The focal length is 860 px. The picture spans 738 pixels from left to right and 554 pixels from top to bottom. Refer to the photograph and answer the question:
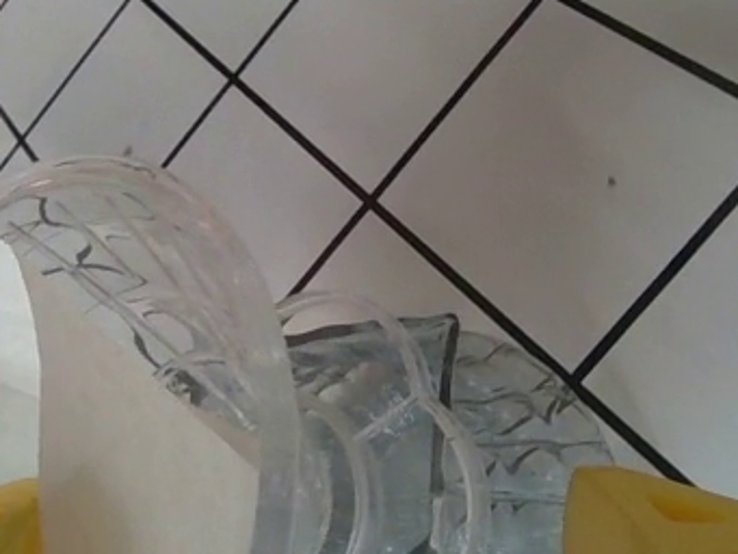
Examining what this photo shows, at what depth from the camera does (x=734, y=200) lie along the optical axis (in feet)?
0.848

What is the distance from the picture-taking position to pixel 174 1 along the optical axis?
1.335 ft

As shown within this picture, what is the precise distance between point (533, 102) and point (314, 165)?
0.089 metres

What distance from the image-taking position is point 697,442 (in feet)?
0.810

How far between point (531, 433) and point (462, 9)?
6.37 inches

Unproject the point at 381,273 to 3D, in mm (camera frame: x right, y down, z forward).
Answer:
(4, -2, 310)

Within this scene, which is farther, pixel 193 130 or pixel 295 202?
pixel 193 130

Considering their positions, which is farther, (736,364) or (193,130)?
(193,130)

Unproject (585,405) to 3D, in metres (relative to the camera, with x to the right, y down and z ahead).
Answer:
(0.064, 0.038, 0.264)

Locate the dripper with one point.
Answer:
(356,472)

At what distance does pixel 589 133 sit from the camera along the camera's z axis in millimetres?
285

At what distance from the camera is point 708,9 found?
0.906 ft

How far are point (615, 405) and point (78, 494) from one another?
0.198m

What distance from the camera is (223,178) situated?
0.359 meters

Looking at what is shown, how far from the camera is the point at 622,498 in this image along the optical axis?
0.083 meters

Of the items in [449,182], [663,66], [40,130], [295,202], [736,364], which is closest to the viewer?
[736,364]

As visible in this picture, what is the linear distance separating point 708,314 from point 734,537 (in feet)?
0.621

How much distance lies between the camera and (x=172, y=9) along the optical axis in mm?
406
